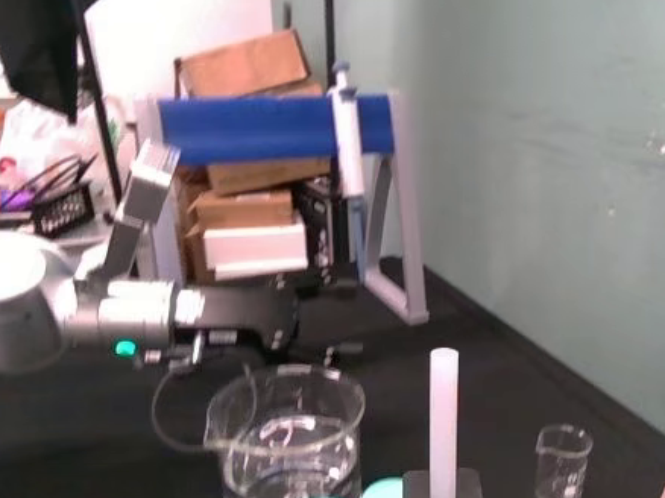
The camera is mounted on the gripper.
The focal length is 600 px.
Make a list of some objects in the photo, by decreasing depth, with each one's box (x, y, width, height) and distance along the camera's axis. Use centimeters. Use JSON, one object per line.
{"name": "cardboard box", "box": [208, 158, 123, 36], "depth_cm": 193.9}
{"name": "cardboard box", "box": [188, 190, 105, 39], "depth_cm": 185.5}
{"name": "cardboard box", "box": [181, 30, 129, 67], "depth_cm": 176.9}
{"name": "black plastic basket", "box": [30, 182, 64, 56], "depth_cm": 128.9}
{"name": "white pipette", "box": [328, 62, 38, 220], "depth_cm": 65.2}

